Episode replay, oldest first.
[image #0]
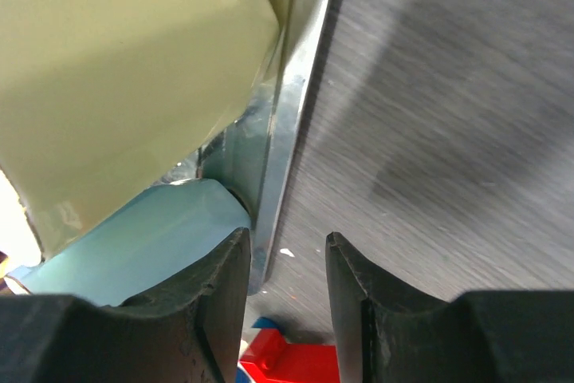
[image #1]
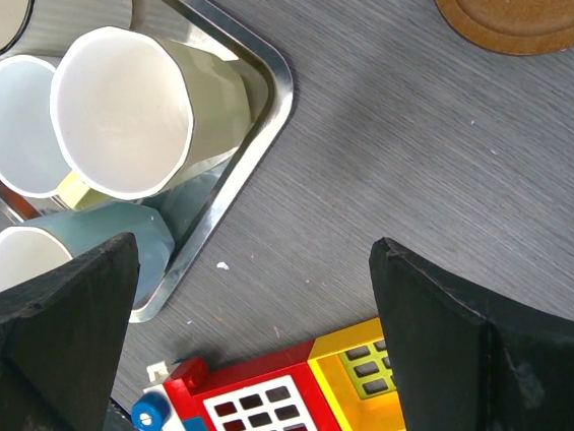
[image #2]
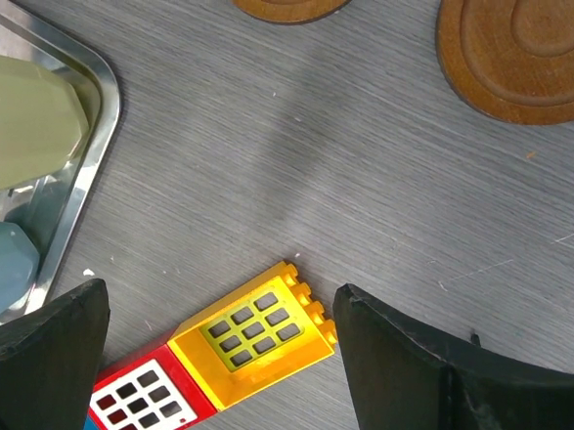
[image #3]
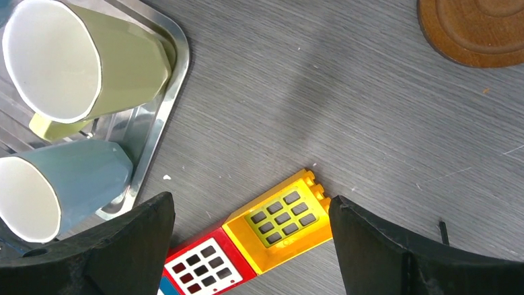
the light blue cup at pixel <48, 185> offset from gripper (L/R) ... 17 cm to the left.
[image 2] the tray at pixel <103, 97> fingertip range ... 21 cm.
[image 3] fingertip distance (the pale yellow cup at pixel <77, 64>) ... 20 cm.
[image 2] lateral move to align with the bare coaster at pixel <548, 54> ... 17 cm to the right.
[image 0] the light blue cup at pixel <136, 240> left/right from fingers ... 8 cm to the left.
